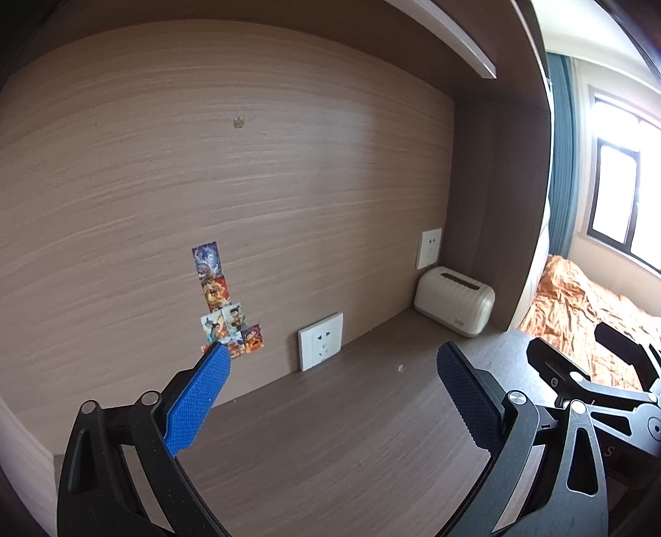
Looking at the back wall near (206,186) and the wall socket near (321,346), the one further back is the wall socket.
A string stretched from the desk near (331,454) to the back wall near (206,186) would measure 0.342m.
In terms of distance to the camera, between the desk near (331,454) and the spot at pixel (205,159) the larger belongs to the desk near (331,454).
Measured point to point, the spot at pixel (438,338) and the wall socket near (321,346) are 0.247m apart.
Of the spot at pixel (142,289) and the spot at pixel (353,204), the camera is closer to the spot at pixel (142,289).
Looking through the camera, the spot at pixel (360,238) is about 0.384m away.
